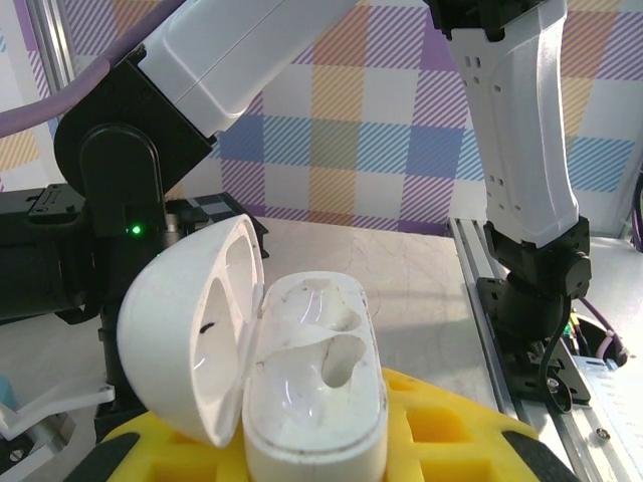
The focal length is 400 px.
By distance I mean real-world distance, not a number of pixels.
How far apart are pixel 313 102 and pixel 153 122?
0.533 m

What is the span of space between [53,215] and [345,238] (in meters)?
0.479

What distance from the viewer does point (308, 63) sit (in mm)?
659

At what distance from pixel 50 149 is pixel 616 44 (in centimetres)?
96.6

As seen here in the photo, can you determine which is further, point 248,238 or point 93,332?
point 93,332

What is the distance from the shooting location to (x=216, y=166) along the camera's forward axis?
2.529 feet

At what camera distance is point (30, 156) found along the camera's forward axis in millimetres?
699

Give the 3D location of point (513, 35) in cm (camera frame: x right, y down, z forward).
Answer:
(12.4, -12.9, 24.4)

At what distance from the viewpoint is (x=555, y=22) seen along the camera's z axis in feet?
0.806

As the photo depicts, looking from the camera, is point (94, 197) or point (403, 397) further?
point (94, 197)

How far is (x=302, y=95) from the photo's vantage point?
2.241 feet

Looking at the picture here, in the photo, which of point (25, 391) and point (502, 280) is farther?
point (502, 280)

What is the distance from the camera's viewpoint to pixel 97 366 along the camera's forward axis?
1.258ft

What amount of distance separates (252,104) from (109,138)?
0.565m

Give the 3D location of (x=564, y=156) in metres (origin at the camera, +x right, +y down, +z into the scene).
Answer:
(0.198, -0.069, 0.312)

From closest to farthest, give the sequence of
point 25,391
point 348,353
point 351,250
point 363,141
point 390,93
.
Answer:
1. point 348,353
2. point 25,391
3. point 351,250
4. point 390,93
5. point 363,141

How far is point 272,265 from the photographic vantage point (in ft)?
1.837

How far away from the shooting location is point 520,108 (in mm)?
277

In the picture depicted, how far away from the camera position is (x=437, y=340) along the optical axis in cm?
43.2

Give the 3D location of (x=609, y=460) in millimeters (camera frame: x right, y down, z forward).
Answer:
(233, 174, 311)

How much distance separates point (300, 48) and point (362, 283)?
1.192 ft

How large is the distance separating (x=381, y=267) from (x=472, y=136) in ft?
0.958

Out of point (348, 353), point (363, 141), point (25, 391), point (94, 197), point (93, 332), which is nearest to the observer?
point (348, 353)
